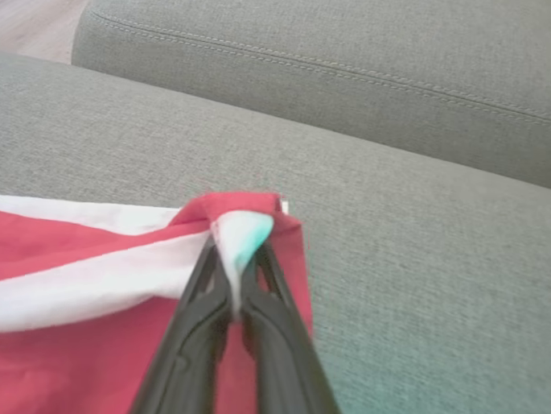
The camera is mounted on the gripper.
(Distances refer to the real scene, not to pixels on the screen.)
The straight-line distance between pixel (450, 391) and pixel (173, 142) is 15.8 cm.
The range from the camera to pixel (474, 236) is 17.8 cm.
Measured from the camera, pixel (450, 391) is 12.6 cm away.
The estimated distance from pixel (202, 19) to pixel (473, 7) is 25.6 cm.
